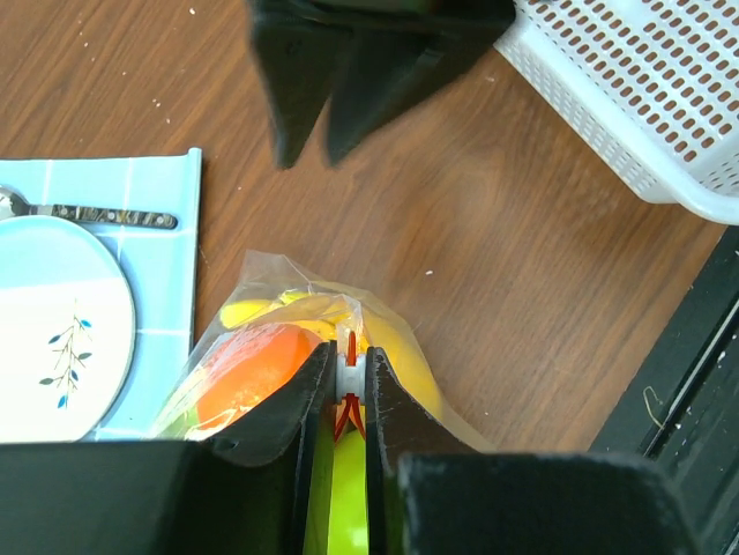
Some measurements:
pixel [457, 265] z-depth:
0.343 m
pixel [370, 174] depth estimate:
0.363 m
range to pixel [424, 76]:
0.131 m
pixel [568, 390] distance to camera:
0.319 m
